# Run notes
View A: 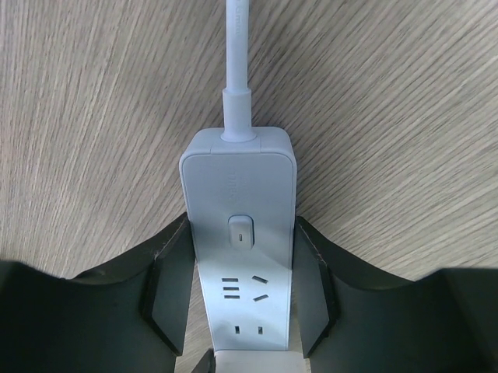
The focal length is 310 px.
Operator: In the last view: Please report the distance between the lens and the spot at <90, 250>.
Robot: 234 mm
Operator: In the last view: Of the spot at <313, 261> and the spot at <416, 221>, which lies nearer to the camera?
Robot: The spot at <313, 261>
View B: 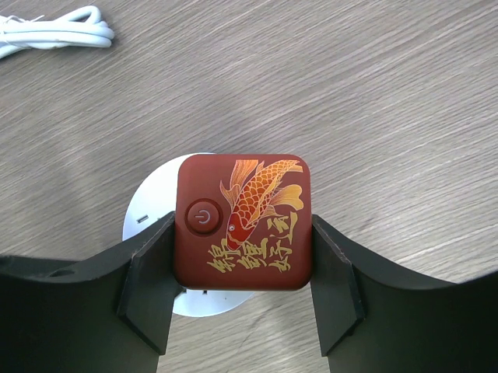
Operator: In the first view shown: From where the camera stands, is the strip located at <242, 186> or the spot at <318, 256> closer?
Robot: The spot at <318, 256>
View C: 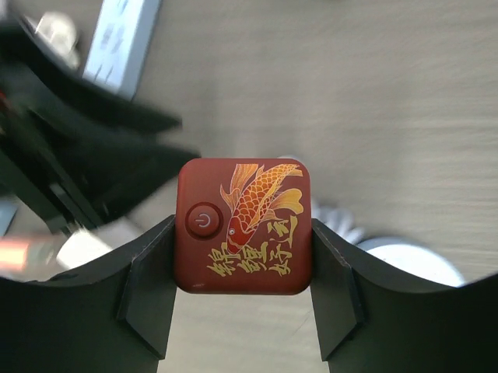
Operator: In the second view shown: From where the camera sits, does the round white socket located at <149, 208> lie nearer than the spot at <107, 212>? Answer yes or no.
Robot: Yes
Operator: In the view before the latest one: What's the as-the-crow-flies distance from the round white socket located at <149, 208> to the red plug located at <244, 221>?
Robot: 96 mm
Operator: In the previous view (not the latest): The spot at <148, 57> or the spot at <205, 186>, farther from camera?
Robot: The spot at <148, 57>
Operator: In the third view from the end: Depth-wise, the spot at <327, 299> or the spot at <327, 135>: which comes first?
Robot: The spot at <327, 299>
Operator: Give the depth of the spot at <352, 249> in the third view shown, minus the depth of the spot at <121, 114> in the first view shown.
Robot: -55 mm
